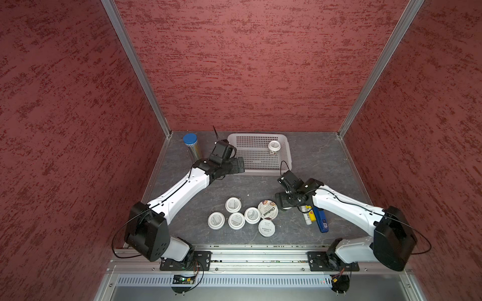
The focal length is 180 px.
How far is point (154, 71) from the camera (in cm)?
94.2
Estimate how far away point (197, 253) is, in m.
0.767
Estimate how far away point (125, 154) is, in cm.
83.7
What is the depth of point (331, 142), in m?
1.199
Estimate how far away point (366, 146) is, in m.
1.032
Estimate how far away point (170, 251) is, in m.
0.546
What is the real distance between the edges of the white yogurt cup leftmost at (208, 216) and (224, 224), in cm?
8.1
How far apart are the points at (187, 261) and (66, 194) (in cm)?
44.6
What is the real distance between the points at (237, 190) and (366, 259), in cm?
60.0
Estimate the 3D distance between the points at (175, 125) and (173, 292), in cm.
91.0
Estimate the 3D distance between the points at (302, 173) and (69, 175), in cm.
99.6
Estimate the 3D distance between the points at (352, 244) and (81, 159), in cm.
94.2
